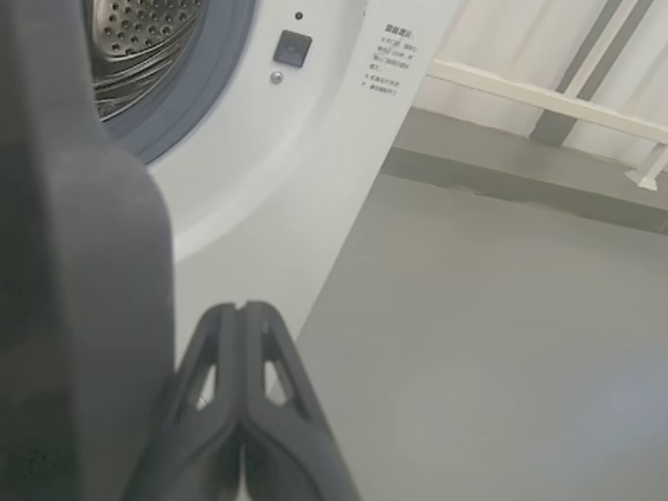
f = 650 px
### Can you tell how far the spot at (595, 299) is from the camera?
Somewhere near 1344 millimeters.

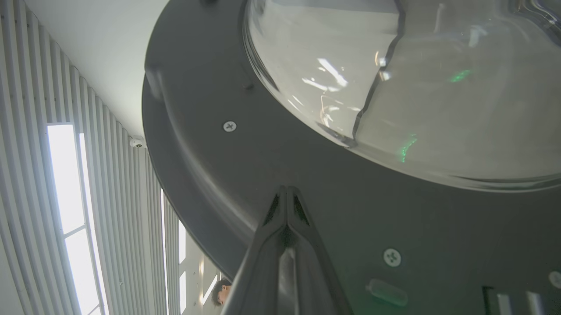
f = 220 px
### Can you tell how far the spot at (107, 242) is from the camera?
Somewhere near 2649 millimeters.

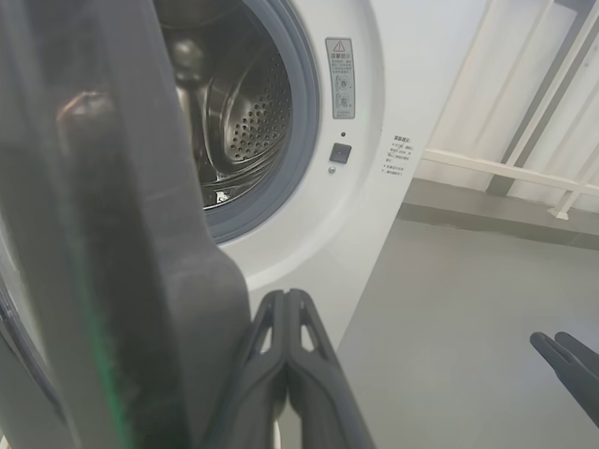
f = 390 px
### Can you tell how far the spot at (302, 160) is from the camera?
Somewhere near 446 millimeters.

